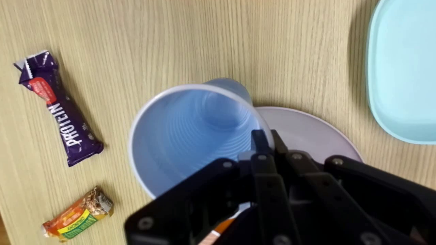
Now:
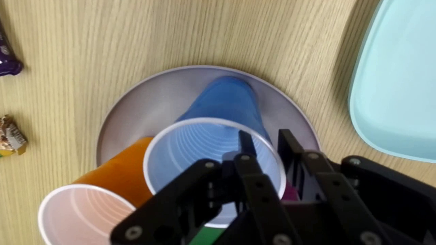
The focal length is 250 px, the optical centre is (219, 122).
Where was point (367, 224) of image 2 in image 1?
on the gripper
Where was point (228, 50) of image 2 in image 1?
[257, 92]
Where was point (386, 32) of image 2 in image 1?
[384, 44]
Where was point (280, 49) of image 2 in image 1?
[299, 80]
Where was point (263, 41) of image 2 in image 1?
[283, 78]
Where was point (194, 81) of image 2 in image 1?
hidden
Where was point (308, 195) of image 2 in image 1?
on the gripper
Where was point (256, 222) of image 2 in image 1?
on the gripper
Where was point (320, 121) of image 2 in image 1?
[351, 129]
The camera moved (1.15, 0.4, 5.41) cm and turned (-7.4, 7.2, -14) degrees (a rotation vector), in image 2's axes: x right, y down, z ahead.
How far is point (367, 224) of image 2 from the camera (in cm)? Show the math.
Match in image 1: it moves with the camera, so can't triangulate
Depth ≈ 7.4 cm
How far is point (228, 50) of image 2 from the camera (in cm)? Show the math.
Match in image 1: (257, 92)
Lens distortion: small
Corrected for the turn = (257, 92) rotated by (7.4, -7.2, 14) degrees = (236, 66)
Parallax in y = 66 - 50 = 16 px
Pixels from centre = 66 - 122 = -56 px
Depth = (focal length × move down - pixels from centre × move ahead) / parallax = (250 × 0.4 - (-56) × 5.41) / 16 = (100 - (-302.96)) / 16 = 402.96 / 16 = 25.2 cm
